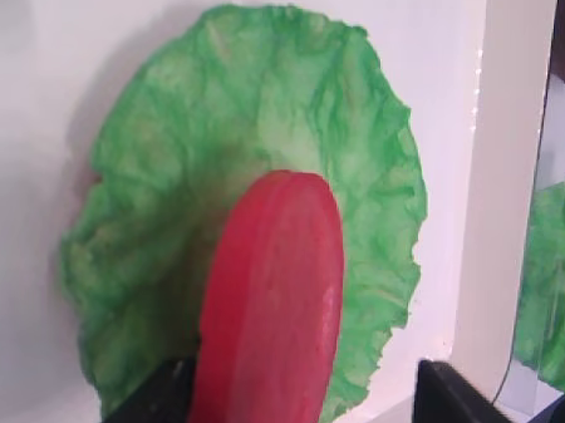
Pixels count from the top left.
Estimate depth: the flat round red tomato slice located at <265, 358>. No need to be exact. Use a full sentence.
The camera is separated from the flat round red tomato slice located at <265, 358> by 12 cm.
